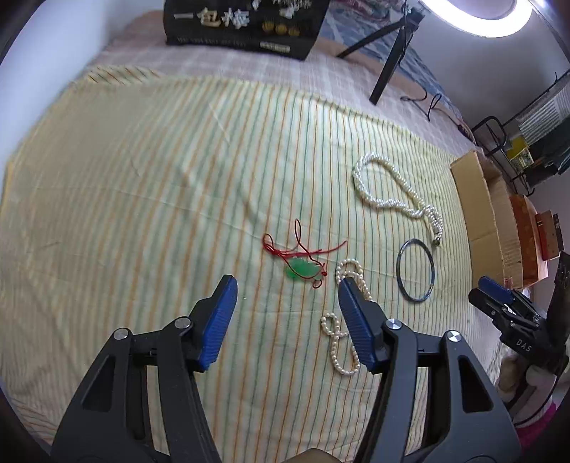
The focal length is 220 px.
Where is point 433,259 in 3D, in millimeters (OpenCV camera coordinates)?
(180, 42, 221)

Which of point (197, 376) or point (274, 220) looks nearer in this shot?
point (197, 376)

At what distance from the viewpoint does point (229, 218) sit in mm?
164

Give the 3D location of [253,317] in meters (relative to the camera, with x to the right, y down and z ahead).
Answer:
(-0.023, 0.066, 0.147)

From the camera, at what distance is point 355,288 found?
0.324 feet

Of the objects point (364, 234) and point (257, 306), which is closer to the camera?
point (257, 306)

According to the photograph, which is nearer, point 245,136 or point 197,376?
point 197,376

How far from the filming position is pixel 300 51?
262 mm

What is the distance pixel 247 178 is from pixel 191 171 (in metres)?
0.05

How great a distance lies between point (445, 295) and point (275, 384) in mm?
225

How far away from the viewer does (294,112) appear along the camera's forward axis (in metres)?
0.22

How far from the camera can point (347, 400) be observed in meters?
0.14

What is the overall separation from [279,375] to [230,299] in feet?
0.29

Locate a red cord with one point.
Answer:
(301, 269)

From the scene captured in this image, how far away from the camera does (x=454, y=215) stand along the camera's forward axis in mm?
264

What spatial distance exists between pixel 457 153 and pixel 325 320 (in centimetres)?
46.2

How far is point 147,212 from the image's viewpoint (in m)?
0.14

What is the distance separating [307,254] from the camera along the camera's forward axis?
0.17 metres
